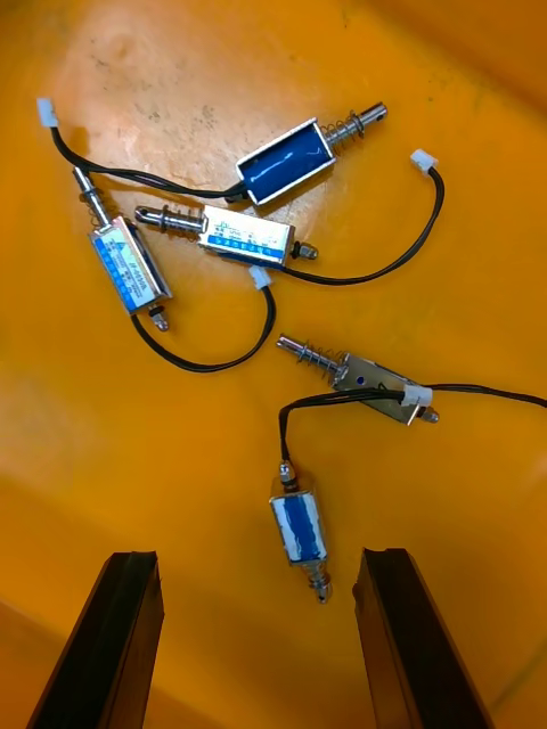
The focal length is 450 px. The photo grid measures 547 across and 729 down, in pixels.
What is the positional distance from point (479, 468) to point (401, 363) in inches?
1.97

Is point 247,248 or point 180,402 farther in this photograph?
point 180,402

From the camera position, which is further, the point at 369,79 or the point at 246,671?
the point at 246,671

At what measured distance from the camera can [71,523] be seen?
0.586 ft

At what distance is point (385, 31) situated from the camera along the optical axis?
5.70 inches

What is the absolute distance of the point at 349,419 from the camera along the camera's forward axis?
0.166m

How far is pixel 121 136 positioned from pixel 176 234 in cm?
3.8

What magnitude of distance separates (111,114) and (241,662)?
0.217 metres

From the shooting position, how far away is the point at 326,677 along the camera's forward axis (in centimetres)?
18.3

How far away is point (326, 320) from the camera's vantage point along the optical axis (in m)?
0.161

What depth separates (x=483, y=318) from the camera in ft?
0.517

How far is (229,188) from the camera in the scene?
0.468 ft

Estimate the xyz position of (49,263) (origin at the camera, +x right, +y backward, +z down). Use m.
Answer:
(-0.078, -0.162, -0.033)

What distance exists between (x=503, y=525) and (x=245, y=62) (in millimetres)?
191

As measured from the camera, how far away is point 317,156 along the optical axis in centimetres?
14.1

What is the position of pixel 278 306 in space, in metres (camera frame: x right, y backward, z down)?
(0.006, -0.161, -0.017)

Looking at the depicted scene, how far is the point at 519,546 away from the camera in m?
0.170

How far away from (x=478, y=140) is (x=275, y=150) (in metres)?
0.069

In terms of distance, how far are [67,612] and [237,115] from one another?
20.5 cm

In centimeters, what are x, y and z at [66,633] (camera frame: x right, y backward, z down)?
(-8.2, -18.5, 11.8)

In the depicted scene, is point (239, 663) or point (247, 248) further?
point (239, 663)
